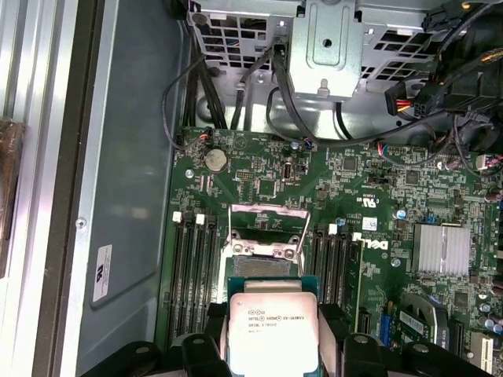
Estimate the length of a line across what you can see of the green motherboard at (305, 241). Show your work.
Actual size ≈ 30.1 cm
Edge pixels: (166, 238), (497, 247)
Size in the image = √((497 - 166)² + (247 - 238)²) = 331 px
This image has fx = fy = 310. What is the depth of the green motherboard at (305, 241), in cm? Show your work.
Depth = focal length · actual size / size in the image = 310 · 30.1 / 331 = 28.2 cm
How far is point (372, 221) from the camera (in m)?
0.283
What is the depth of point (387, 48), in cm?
24.0
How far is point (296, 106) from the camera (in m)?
0.304
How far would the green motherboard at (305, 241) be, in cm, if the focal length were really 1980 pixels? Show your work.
Depth = focal length · actual size / size in the image = 1980 · 30.1 / 331 = 180.1 cm
